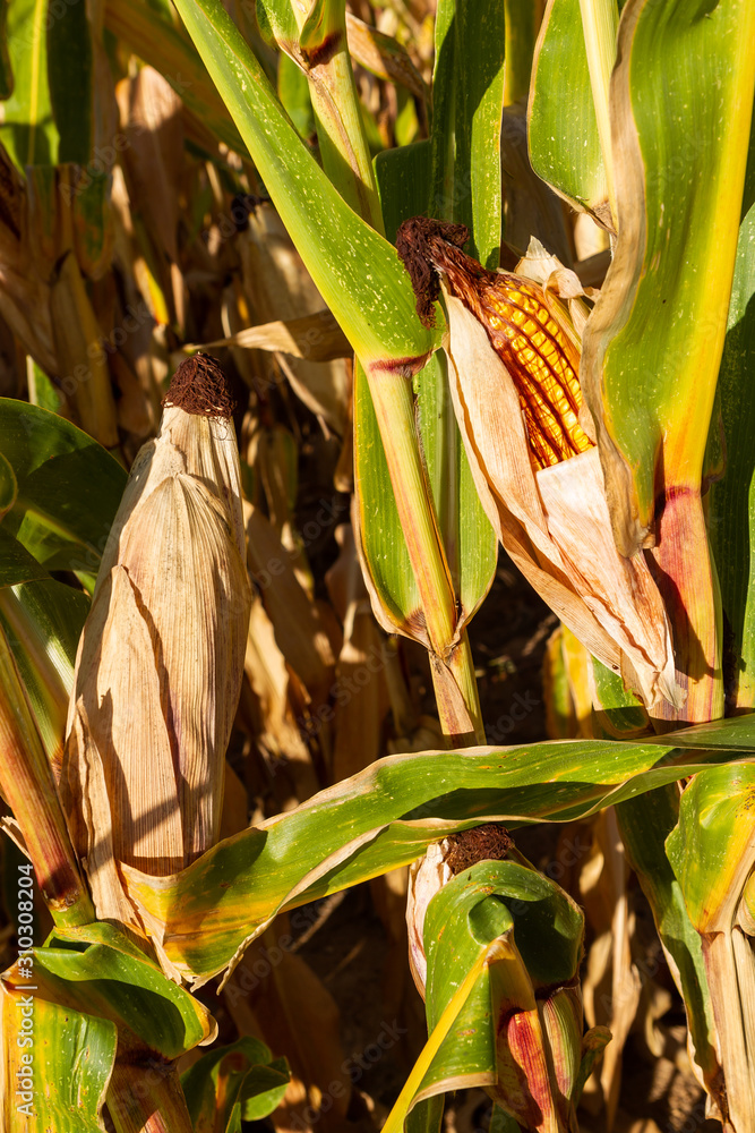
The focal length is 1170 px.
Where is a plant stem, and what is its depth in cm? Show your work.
Location: (689, 607)
Edges: (680, 490), (701, 721)
Size in the image = sqrt((701 - 680)^2 + (721 - 490)^2) = 232 px
Actual size: about 8.9 cm
Distance from the camera = focal length * actual size / size in the image = 1170 * 8.9 / 232 = 44.9 cm
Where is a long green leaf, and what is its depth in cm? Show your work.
Location: (671, 912)
Edges: (642, 797), (712, 1080)
Size in the image = sqrt((712 - 642)^2 + (1080 - 797)^2) = 292 px
Actual size: about 14.0 cm
Distance from the camera = focal length * actual size / size in the image = 1170 * 14.0 / 292 = 56.1 cm
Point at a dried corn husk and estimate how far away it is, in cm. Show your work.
Location: (162, 650)
Edges: (121, 918), (203, 356)
Size in the image = sqrt((203 - 121)^2 + (918 - 356)^2) = 568 px
Actual size: about 22.8 cm
Distance from the camera = focal length * actual size / size in the image = 1170 * 22.8 / 568 = 47.0 cm
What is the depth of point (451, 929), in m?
0.47
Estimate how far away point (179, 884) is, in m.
0.46
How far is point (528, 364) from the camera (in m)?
0.45
